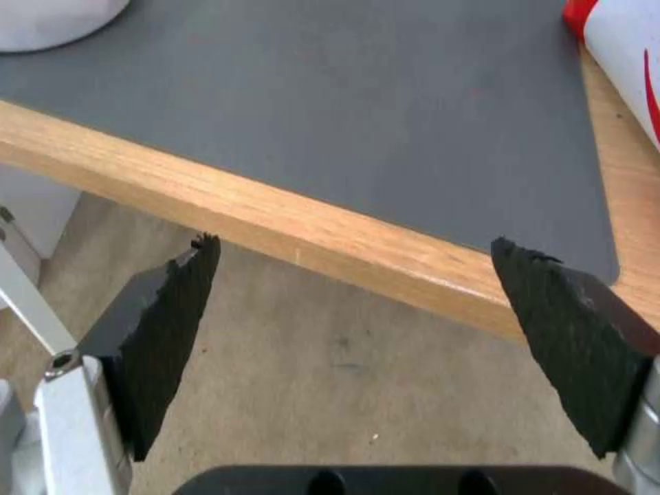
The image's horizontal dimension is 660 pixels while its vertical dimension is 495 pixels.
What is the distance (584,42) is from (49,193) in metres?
1.45

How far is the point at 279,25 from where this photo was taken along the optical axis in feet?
1.26

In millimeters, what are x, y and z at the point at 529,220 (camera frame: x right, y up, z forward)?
(142, 15, 237)

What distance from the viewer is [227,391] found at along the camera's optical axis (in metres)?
0.97

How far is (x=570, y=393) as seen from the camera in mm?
91

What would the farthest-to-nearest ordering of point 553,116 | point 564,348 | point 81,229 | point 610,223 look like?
1. point 81,229
2. point 553,116
3. point 610,223
4. point 564,348

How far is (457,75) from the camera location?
326 millimetres

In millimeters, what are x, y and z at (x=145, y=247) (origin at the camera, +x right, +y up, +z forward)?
(-649, 4, 1177)

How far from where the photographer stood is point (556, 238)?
229 mm

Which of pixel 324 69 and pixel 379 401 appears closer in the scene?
pixel 324 69

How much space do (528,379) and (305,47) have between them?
94.8 cm

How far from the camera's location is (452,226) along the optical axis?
23.6cm

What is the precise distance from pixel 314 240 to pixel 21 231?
4.006ft

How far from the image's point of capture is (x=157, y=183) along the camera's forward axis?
0.27 metres

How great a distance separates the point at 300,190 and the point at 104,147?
178mm

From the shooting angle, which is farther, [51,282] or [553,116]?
[51,282]

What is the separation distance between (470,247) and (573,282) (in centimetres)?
13.9

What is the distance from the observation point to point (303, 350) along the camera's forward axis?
39.96 inches

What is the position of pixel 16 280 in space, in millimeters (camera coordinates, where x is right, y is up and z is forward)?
(-691, -52, 737)

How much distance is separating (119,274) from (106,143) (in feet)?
3.25

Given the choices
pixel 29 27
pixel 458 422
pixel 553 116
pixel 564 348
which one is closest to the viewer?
pixel 564 348

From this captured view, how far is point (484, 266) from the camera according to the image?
0.22m
